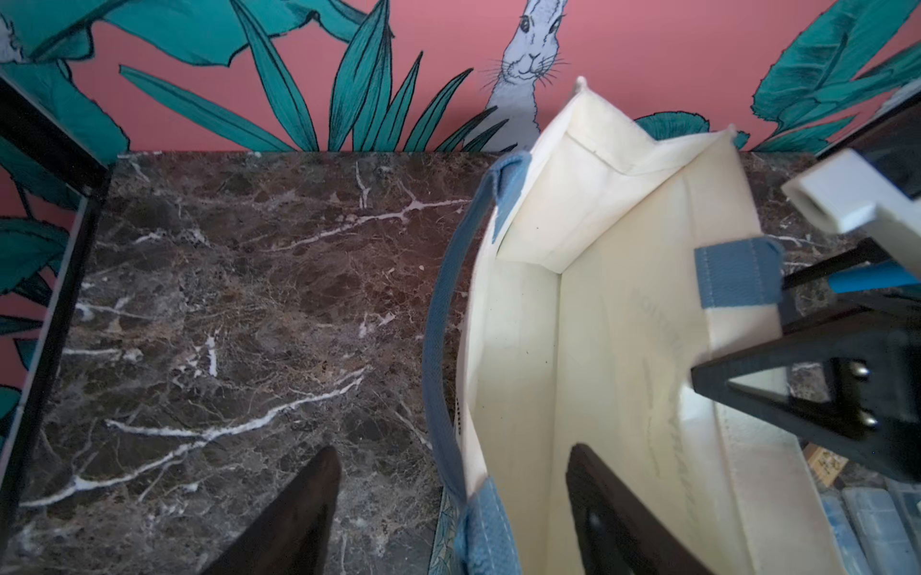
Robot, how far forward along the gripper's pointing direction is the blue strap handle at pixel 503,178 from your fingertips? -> 4.7 in
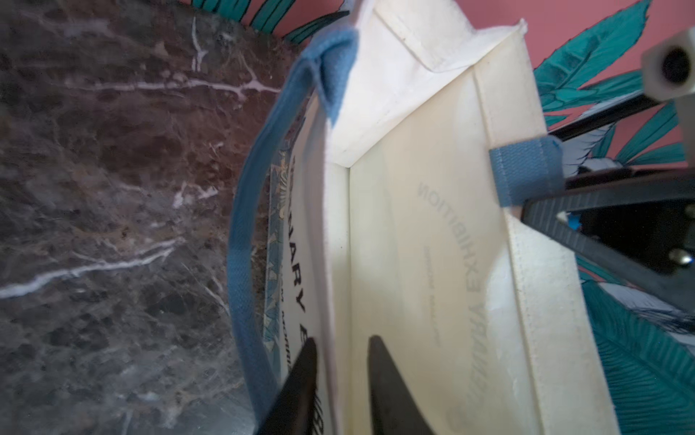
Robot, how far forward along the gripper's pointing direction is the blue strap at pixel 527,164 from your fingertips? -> 3.2 in
